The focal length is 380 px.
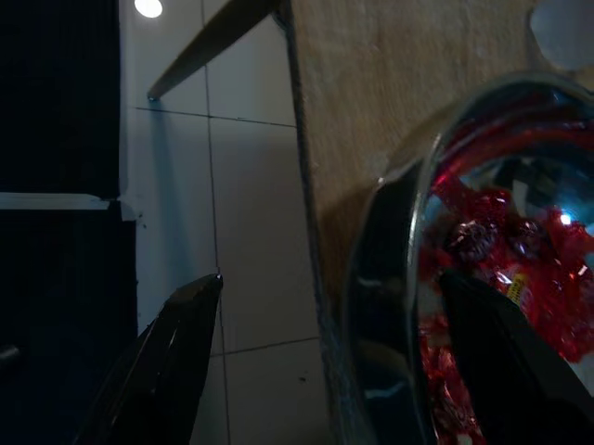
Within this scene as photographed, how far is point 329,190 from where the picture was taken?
0.617 ft

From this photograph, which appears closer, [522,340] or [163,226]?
[522,340]

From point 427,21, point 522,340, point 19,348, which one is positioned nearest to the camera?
point 522,340

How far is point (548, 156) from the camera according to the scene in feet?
0.62

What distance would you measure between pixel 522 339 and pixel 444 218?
11.7 cm

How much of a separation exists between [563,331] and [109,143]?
2.693 ft

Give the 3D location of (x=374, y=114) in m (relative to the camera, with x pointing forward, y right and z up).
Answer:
(0.210, 0.043, 0.058)

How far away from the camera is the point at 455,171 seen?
182mm

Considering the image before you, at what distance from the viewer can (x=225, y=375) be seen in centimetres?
83.3

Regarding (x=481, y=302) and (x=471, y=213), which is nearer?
(x=481, y=302)

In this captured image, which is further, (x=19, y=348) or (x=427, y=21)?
(x=19, y=348)

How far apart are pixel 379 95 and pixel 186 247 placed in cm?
69.7

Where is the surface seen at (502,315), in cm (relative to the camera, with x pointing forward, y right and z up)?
(8.0, 4.4, -2.1)

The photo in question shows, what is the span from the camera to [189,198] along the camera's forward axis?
846mm

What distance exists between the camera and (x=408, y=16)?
0.24m

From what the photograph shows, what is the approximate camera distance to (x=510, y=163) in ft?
0.62

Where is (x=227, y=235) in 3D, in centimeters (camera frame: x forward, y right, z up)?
(86.9, -16.0, -3.8)

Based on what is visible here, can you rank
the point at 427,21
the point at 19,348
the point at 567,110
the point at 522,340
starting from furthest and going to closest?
the point at 19,348 > the point at 427,21 > the point at 567,110 > the point at 522,340

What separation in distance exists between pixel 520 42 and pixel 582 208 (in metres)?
0.16

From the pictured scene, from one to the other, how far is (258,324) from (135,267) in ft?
0.99

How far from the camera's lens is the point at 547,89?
150 millimetres

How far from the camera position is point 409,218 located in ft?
0.34

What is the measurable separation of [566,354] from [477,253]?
0.237 feet
